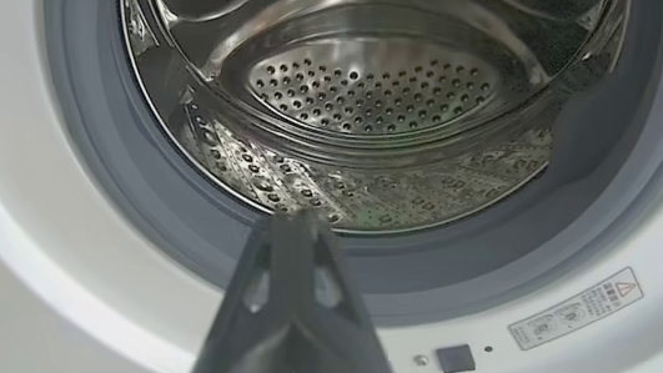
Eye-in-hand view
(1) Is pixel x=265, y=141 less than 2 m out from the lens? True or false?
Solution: True
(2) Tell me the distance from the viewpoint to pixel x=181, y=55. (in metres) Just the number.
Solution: 0.706
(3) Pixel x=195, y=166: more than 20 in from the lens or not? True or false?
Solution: False
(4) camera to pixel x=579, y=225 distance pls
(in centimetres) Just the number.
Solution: 35.2
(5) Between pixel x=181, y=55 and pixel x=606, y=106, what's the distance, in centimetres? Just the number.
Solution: 49.3
